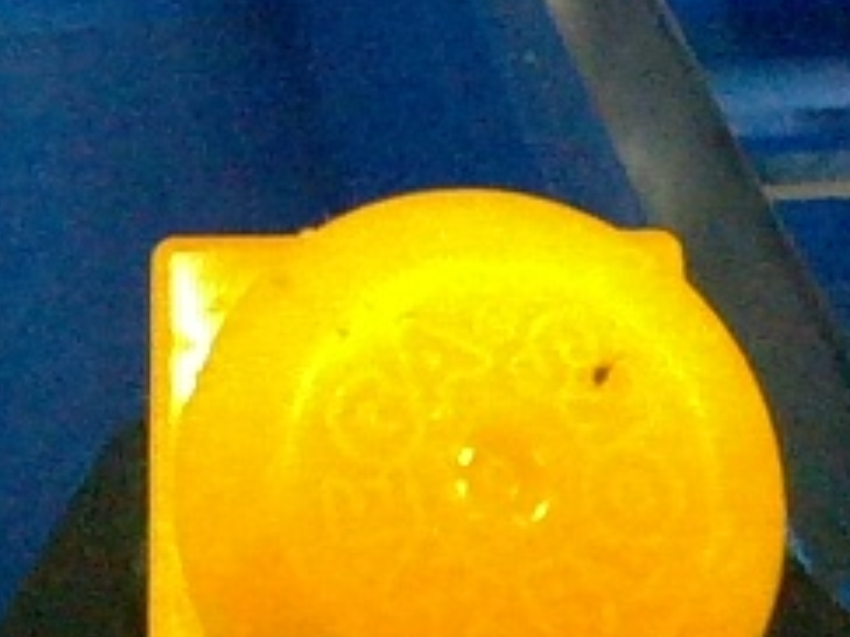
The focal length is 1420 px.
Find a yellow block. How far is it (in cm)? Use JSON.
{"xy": [470, 477], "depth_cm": 6.3}
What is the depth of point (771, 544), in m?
0.066
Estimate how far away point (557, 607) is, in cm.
6.1
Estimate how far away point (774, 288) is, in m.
0.442
